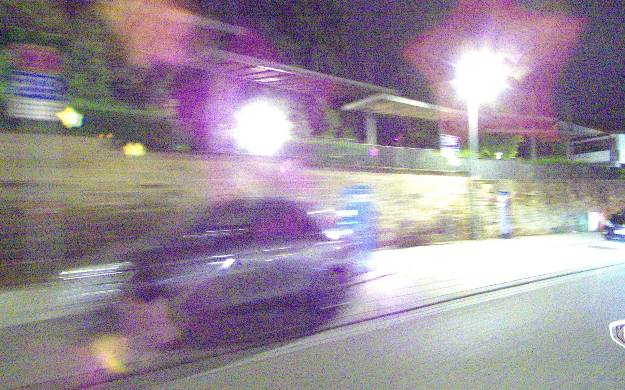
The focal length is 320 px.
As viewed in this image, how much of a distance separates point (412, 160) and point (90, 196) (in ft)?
34.0

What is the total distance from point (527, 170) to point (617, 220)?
15.2 feet

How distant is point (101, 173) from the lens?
6.12 meters

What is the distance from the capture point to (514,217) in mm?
14165

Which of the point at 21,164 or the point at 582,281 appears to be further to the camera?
the point at 582,281

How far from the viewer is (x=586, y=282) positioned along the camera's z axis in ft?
20.3

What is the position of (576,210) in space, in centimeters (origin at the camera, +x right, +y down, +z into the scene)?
(1382, 66, 1694)

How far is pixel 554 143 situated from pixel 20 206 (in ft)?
156

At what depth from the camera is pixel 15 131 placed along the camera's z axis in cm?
551

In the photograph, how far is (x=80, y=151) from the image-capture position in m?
5.96

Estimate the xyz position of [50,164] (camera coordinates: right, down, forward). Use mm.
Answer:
(-4676, -552, 5662)

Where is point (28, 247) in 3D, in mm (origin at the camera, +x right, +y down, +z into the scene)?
(-4810, 814, 5379)

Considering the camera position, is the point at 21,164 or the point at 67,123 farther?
the point at 67,123

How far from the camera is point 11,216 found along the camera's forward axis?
17.5 feet

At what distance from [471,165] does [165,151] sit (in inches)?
418

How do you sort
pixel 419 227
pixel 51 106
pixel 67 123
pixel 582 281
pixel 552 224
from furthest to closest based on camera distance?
pixel 552 224 > pixel 419 227 > pixel 67 123 > pixel 582 281 > pixel 51 106

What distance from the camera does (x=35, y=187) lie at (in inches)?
218

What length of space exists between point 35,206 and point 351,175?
281 inches

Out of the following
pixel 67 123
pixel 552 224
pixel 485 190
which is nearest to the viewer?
pixel 67 123

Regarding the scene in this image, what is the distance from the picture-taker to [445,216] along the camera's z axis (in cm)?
1192

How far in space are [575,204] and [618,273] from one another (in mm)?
12313

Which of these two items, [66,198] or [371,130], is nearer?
[66,198]

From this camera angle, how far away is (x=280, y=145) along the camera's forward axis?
32.1 feet
